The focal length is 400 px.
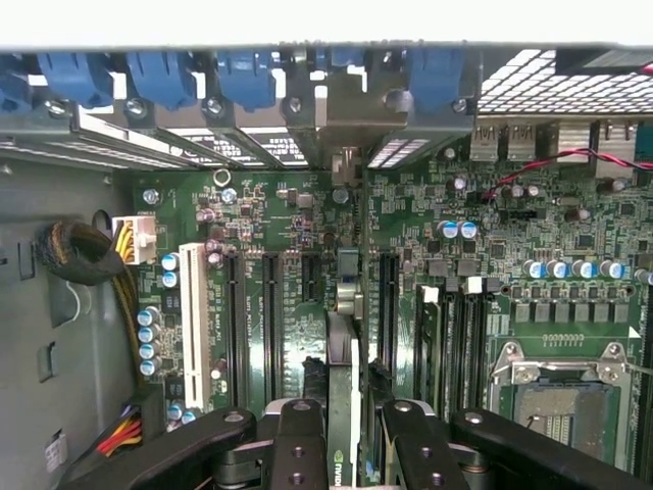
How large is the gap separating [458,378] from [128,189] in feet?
0.670

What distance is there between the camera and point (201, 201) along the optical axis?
0.211m

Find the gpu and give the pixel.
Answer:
(343, 408)

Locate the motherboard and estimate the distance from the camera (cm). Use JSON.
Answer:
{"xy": [571, 245], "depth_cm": 21.0}

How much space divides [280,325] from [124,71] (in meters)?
0.149

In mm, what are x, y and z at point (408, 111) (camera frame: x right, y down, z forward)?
(21, -34, 100)

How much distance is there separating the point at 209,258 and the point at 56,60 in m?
0.126

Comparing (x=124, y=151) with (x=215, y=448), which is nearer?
(x=215, y=448)

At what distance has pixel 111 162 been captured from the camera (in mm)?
169

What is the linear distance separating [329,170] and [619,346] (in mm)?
183

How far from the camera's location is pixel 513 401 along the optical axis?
8.59 inches

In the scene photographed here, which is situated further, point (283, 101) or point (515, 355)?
point (515, 355)

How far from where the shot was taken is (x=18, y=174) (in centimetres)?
14.5

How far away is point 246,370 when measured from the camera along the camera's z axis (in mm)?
219

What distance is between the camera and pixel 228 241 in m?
0.213

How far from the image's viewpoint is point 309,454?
83 millimetres

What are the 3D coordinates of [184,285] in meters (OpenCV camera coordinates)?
(-0.072, 0.018, 0.204)

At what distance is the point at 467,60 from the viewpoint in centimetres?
9.1
